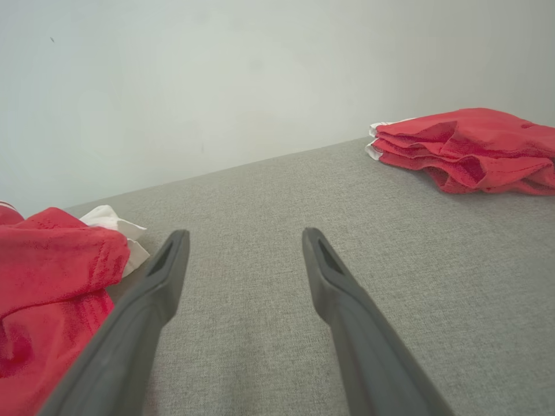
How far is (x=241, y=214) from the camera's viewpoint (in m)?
0.289

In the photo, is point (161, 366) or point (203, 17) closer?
point (161, 366)

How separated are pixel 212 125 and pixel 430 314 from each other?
494mm

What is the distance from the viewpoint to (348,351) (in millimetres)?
67

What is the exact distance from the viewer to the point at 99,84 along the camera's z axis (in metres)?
0.503

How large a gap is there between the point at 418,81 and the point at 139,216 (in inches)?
20.66

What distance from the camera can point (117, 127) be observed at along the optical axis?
1.775ft

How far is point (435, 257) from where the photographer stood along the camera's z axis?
0.662 ft

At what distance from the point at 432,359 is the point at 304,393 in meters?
0.070

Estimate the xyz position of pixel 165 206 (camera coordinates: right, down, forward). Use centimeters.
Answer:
(-13.8, -0.2, 34.2)

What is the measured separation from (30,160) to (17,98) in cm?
12.3

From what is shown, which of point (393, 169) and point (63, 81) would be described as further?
point (63, 81)

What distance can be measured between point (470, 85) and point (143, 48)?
0.587m

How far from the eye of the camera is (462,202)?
24.5 centimetres

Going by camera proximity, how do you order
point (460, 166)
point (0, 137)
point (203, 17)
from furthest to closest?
1. point (0, 137)
2. point (203, 17)
3. point (460, 166)

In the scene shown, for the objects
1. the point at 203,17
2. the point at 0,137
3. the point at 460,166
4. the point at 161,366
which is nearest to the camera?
the point at 161,366

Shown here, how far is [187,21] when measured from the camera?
0.472 m

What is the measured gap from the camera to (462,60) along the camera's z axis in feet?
1.722

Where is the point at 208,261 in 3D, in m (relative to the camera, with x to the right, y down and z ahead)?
(-0.058, 0.045, 0.235)

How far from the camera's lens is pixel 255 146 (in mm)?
577

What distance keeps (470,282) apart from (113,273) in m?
0.231

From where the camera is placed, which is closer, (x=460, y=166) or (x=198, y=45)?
(x=460, y=166)

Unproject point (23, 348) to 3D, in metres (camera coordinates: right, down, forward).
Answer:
(-0.154, 0.085, 0.150)
